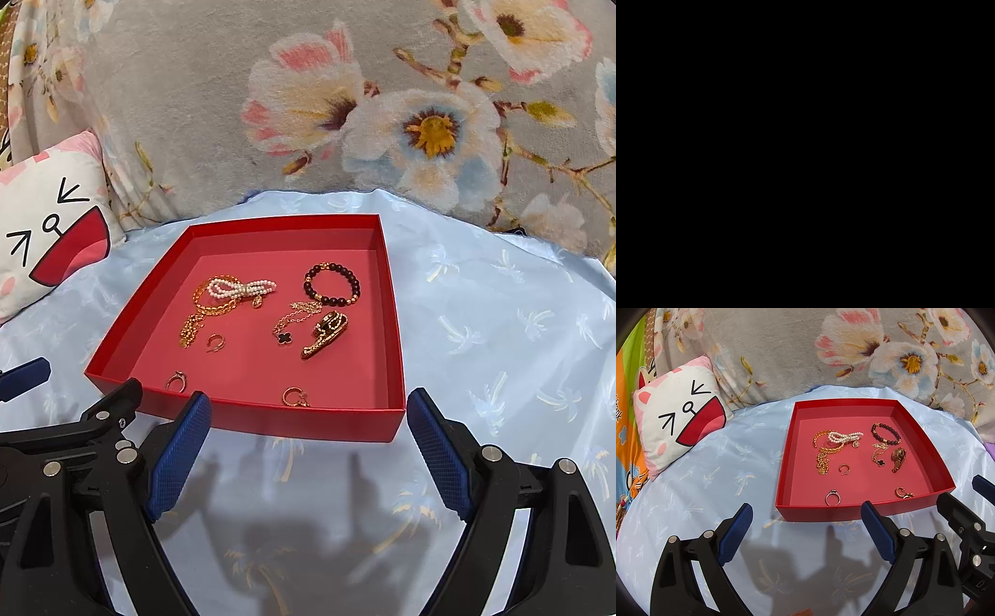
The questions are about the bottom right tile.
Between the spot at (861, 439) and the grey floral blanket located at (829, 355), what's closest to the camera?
spot at (861, 439)
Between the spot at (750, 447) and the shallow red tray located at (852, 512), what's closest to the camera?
shallow red tray located at (852, 512)
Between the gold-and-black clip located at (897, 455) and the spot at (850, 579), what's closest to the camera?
spot at (850, 579)
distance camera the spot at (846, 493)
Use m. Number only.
0.195
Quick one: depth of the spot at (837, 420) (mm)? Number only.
314
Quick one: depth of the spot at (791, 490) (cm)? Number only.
20.9
